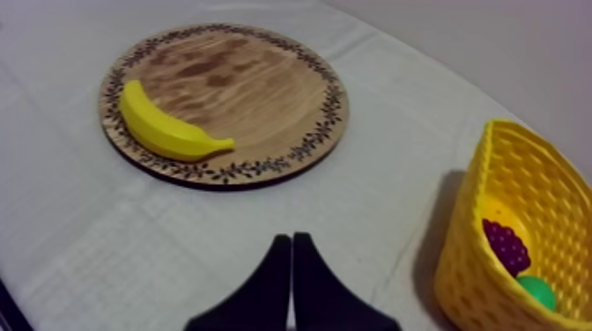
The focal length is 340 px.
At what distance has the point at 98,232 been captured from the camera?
24.9cm

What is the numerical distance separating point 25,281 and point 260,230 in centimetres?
21.6

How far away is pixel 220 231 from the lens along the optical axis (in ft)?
0.921

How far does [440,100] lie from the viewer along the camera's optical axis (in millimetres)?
493

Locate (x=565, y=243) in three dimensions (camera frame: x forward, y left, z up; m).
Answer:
(0.303, -0.297, -0.088)

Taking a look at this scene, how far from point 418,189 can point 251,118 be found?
0.199 meters

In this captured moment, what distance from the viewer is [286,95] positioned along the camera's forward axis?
0.408 metres

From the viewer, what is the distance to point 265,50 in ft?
1.506

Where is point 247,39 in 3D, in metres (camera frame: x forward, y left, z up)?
(0.467, 0.083, 0.185)

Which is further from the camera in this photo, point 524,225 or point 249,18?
point 249,18

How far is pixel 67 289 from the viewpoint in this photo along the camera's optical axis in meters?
0.211

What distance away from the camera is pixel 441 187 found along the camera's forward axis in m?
0.376

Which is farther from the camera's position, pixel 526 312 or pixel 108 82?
pixel 108 82

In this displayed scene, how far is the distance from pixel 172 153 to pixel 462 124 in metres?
0.397

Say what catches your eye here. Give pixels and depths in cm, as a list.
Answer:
- banana [167,130]: 28.7 cm
- yellow basket [480,230]: 21.4 cm

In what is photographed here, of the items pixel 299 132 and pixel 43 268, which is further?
pixel 299 132

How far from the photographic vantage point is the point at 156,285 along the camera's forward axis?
0.777 ft

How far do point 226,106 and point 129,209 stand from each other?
0.533 ft
